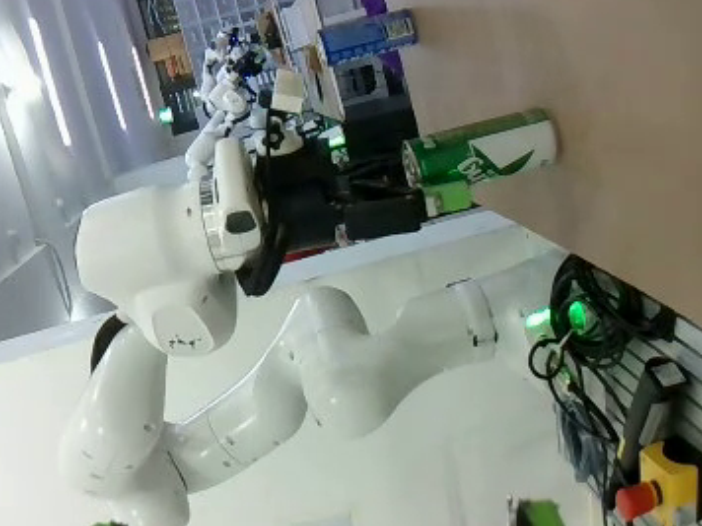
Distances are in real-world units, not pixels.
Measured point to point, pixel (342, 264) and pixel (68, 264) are 2.80 metres apart.
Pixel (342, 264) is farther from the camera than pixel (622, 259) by 1.26 metres.
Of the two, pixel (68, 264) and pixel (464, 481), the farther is pixel (68, 264).
